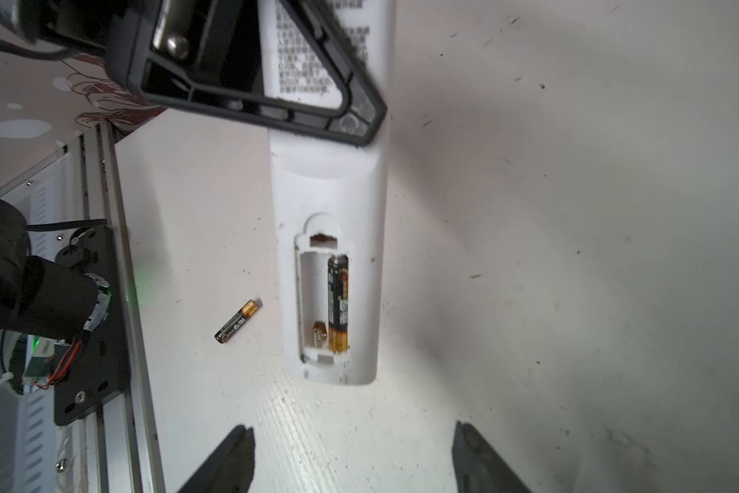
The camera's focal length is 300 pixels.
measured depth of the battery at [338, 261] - 0.130 meters
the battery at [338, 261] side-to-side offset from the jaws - left: 0.005 meters
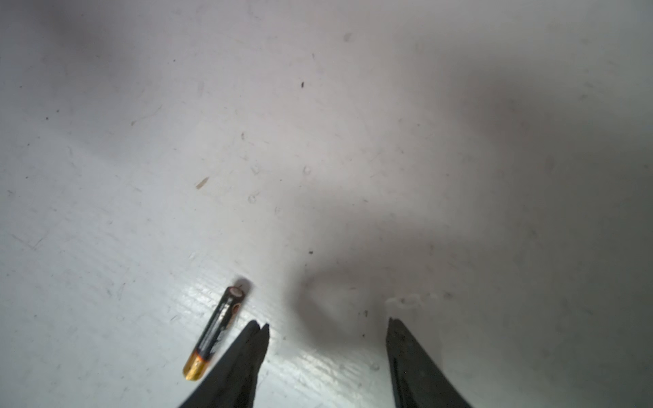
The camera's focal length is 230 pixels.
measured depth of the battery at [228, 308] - 0.111 meters
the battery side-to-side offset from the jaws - left: 0.046 meters
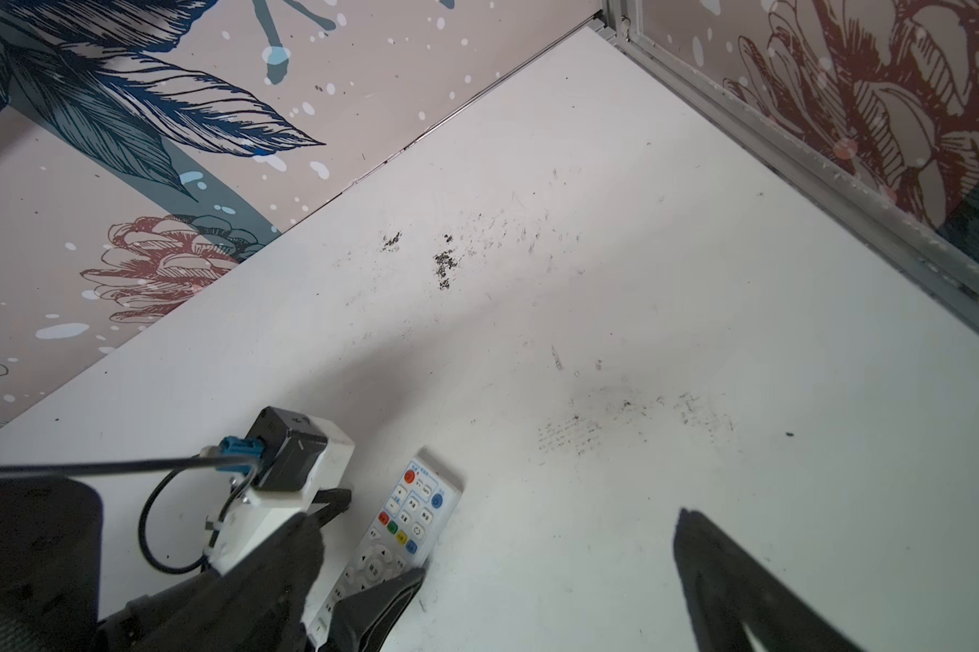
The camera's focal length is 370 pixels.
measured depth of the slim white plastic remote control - 0.277 meters
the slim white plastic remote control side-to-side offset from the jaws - left: 0.075 meters
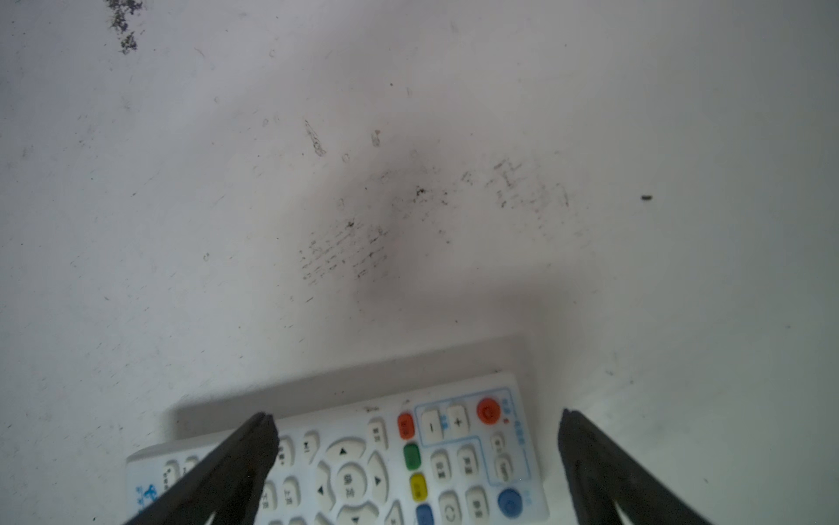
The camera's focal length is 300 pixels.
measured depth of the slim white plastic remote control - 0.116 meters
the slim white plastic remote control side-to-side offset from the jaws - right: 0.004 meters
